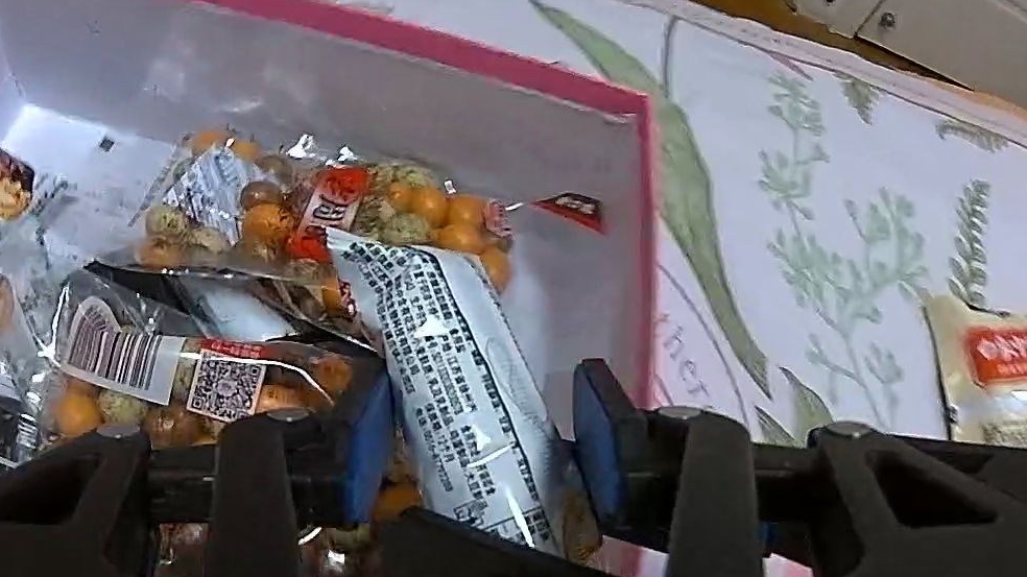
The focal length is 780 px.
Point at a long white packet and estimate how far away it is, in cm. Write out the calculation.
Location: (483, 442)
Edges: (400, 409), (524, 361)
Span in the image = √((524 - 400)² + (409 - 361)²) = 133 px
Real span ≈ 2.5 cm
Depth = focal length × real span / span in the image = 780 × 2.5 / 133 = 14.7 cm
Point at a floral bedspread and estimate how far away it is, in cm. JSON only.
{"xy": [826, 189], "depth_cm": 45.1}
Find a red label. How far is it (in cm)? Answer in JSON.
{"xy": [1000, 354], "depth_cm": 36.7}
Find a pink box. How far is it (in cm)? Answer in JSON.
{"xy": [26, 33], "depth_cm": 30.6}
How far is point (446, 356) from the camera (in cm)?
14.1
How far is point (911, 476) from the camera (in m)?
0.079
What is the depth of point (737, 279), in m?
0.389
